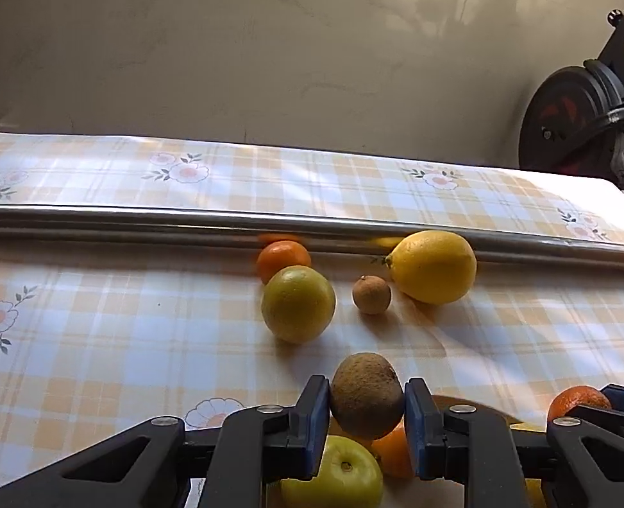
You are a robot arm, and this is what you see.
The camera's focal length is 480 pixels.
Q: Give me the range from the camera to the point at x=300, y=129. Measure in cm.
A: approx. 169.6 cm
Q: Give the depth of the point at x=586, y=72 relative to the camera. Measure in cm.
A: approx. 113.1 cm
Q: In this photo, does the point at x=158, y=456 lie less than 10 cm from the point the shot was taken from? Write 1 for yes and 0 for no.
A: 1
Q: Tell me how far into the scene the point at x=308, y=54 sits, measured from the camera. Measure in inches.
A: approx. 60.3 in
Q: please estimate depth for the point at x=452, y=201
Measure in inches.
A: approx. 19.6 in
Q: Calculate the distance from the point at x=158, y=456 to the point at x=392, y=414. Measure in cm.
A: approx. 7.3 cm
